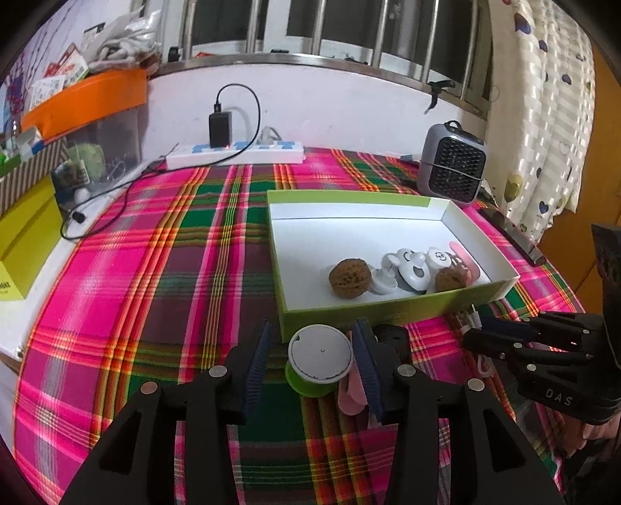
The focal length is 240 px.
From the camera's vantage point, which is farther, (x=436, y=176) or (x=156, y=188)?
(x=436, y=176)

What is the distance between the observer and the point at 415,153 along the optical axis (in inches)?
21.06

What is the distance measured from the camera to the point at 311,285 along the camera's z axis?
0.191 m

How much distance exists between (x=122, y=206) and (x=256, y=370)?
1.076ft

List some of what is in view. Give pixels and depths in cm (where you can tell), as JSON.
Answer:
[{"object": "orange-lidded tub", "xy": [85, 117]}, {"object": "green-edged white box", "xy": [391, 308], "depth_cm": 14.5}, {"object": "charger", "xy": [221, 129], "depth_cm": 35.5}]

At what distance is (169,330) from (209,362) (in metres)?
0.041

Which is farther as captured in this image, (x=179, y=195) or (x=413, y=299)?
(x=179, y=195)

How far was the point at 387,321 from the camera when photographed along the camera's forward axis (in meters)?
0.156

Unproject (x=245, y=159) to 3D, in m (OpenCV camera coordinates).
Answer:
(-0.113, -0.182, 0.381)

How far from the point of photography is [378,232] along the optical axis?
25.8 cm

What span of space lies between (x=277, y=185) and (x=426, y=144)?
0.813ft

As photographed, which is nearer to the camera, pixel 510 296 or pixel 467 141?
pixel 510 296

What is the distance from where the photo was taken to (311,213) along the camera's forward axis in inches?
10.06

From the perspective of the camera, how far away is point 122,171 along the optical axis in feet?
1.113

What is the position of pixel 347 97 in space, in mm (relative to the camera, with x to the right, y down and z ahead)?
(84, -370, 435)

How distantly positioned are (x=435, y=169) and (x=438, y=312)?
10.35 inches

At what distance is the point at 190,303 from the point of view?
0.165 metres

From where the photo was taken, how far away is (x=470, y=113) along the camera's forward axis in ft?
1.519
